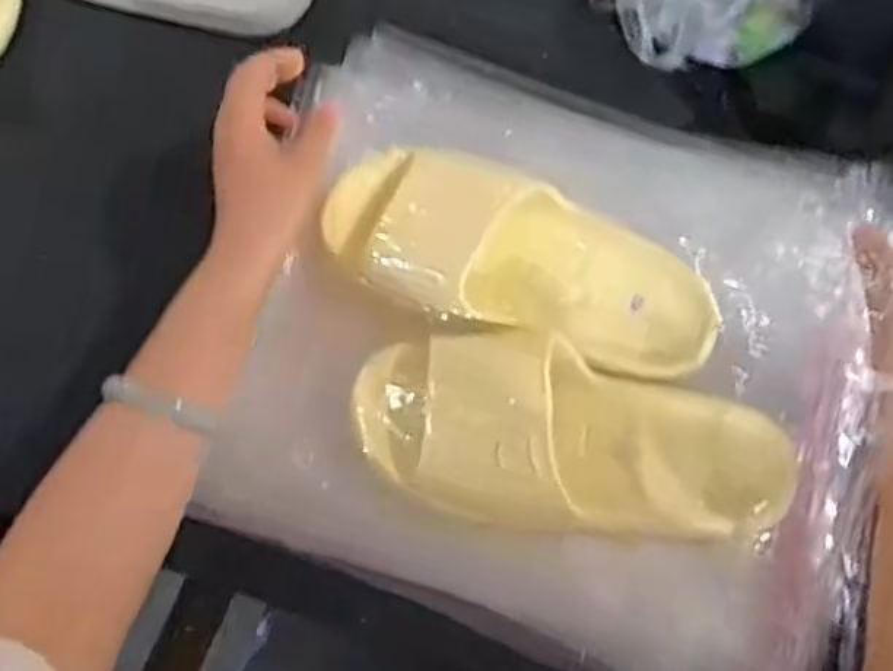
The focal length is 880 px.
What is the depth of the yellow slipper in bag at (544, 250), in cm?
51.6
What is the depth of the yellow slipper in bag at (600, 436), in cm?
47.6
